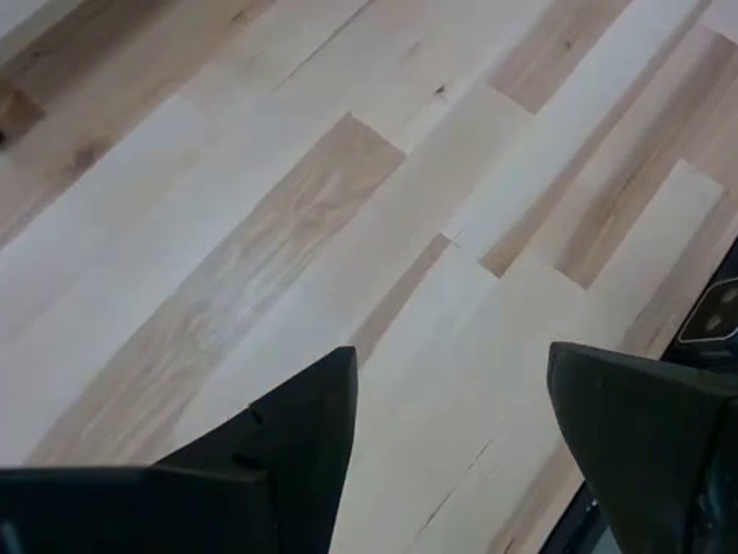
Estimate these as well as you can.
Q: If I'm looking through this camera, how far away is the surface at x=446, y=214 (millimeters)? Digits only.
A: 286
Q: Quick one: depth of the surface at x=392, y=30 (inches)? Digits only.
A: 12.4
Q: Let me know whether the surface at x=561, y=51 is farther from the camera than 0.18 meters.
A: yes
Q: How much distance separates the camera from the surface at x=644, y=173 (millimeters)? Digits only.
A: 294
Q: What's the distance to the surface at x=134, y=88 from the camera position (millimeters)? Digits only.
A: 301
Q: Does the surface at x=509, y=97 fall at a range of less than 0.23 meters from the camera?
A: no
